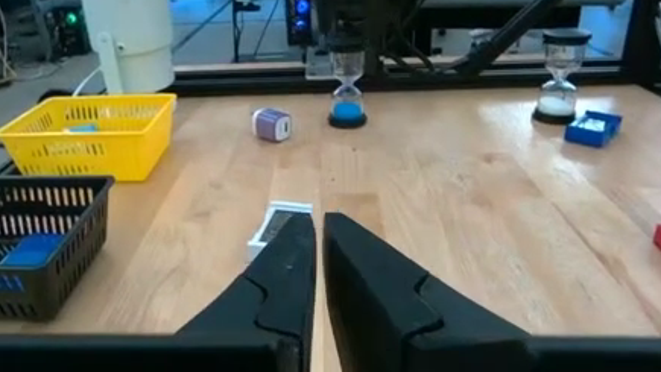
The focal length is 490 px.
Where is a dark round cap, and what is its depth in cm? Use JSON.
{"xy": [562, 37], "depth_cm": 51.3}
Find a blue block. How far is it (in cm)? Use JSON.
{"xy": [593, 129], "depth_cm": 48.2}
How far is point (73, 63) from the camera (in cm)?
384.0
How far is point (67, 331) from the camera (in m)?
0.301
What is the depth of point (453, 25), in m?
0.940
